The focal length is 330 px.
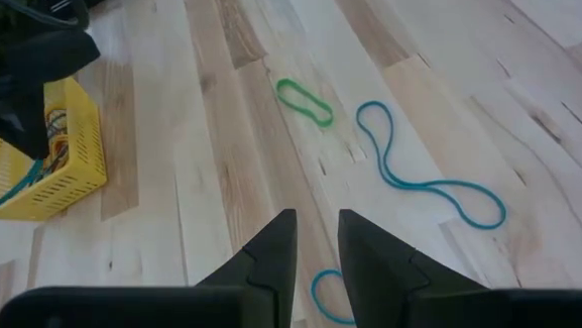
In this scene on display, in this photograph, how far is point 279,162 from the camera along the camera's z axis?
29.2 centimetres

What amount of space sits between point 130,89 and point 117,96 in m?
0.020

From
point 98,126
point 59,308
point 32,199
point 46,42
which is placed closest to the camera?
point 59,308

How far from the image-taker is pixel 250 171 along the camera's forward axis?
0.298 metres

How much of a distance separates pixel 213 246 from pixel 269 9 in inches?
11.10

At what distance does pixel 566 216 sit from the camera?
0.689ft

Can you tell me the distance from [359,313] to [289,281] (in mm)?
21

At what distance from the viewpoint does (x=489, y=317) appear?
0.128 ft

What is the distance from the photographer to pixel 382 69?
0.304 meters

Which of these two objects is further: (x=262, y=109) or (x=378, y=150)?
(x=262, y=109)

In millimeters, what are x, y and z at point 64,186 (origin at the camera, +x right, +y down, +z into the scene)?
(-221, 22, 313)

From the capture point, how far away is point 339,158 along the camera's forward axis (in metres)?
0.277

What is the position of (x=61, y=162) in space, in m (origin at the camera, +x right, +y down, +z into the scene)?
(-0.261, -0.001, 0.366)

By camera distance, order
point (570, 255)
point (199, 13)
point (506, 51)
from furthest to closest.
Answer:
point (199, 13)
point (506, 51)
point (570, 255)

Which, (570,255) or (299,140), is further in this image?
(299,140)

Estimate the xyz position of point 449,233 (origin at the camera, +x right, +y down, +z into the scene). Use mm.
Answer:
(109, 48, 226)

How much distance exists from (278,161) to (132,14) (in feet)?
1.205

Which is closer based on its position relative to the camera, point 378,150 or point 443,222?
point 443,222

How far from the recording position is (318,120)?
30.0 centimetres

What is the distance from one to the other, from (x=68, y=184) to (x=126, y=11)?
0.310 meters

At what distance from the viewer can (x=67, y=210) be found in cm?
34.6

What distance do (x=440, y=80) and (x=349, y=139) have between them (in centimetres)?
9.3

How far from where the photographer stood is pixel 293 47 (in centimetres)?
35.1
